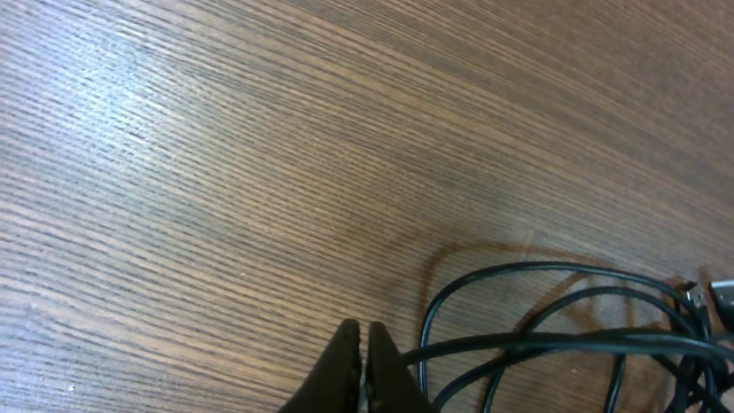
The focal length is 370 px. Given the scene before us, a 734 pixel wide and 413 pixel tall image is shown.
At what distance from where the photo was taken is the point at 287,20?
133mm

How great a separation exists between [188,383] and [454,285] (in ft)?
0.353

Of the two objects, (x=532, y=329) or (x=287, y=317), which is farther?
(x=532, y=329)

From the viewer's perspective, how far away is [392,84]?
0.470 ft

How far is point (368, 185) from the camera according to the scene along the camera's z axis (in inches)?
5.67

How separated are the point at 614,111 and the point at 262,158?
0.155 meters

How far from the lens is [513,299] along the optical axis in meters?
0.161

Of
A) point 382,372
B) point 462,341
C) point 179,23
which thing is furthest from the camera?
point 462,341

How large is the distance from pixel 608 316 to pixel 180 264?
0.187m

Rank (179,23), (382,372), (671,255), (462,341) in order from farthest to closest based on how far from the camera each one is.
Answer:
(671,255) > (462,341) > (179,23) > (382,372)

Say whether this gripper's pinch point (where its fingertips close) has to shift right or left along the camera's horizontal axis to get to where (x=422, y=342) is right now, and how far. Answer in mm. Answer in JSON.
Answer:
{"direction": "right", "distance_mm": 23}

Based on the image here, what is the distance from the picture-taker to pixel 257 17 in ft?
0.430

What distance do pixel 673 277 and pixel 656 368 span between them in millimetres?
46

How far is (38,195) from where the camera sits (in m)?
0.120

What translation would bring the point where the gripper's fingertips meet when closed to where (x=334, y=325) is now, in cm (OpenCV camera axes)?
(-1.2, 1.2, 4.9)

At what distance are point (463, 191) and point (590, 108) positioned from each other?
7.1 centimetres

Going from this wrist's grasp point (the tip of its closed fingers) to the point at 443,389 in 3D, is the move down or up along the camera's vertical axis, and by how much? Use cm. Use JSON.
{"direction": "down", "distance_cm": 4.3}

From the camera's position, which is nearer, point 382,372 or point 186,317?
point 382,372

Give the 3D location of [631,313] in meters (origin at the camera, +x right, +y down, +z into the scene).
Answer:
(0.126, 0.051, 0.176)

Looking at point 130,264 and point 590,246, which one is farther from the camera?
point 590,246

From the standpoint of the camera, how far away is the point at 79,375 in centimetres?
12.6

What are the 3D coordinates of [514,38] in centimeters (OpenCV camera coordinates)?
(6.1, -7.0, 15.3)

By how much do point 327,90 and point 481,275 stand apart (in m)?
0.097

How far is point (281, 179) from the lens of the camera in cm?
13.7

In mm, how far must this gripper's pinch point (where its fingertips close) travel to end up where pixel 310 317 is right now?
52

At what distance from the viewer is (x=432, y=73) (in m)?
0.147

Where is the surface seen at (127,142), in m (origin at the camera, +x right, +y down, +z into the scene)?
(-0.081, -0.022, 0.125)
